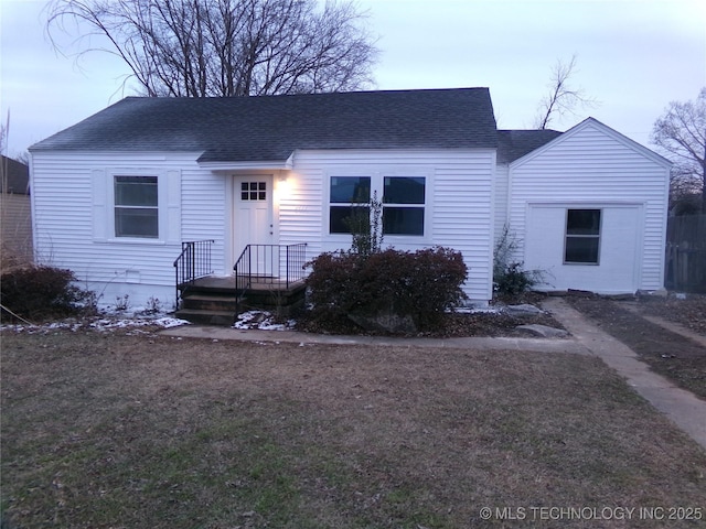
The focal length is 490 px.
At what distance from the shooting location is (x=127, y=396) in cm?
475

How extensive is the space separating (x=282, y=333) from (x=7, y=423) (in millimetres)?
4209

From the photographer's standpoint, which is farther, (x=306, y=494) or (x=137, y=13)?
(x=137, y=13)

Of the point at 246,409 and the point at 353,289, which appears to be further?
the point at 353,289

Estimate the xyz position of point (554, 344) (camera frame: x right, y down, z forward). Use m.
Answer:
(2.97, 1.18, 7.24)

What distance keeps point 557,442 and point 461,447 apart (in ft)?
2.54

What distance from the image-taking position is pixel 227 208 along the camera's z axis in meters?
10.4

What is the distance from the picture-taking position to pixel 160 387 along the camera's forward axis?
502 centimetres

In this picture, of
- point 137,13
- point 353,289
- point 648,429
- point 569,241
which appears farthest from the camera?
point 137,13

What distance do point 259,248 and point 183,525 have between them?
315 inches

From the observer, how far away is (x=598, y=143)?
38.0 ft

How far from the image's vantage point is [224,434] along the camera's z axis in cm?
386

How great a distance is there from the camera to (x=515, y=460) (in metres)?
3.48

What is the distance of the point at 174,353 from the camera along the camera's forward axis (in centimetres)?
648

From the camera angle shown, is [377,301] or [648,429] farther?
[377,301]

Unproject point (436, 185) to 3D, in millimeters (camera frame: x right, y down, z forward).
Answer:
(1650, -1563, 9711)

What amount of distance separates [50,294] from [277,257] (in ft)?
13.7

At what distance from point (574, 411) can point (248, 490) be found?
300cm

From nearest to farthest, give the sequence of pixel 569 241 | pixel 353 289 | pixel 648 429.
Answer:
pixel 648 429
pixel 353 289
pixel 569 241

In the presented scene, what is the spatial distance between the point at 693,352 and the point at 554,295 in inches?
200

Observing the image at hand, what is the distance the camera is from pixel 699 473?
331 centimetres

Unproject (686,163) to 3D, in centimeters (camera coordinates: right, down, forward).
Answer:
(1969, -596, 2892)

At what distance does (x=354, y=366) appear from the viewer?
589 centimetres
